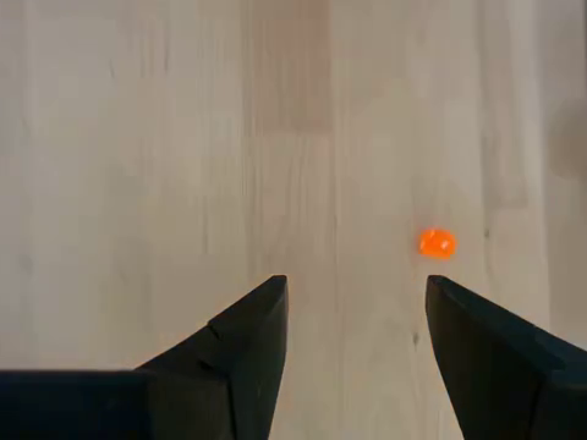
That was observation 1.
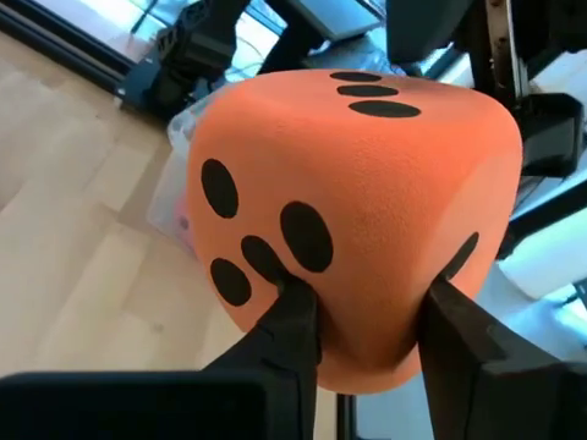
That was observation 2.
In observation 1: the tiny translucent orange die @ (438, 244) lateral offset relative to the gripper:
Right 2.6 inches
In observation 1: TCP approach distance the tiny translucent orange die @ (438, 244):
5.2 inches
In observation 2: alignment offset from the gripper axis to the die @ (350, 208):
Left 0.1 inches and up 1.1 inches
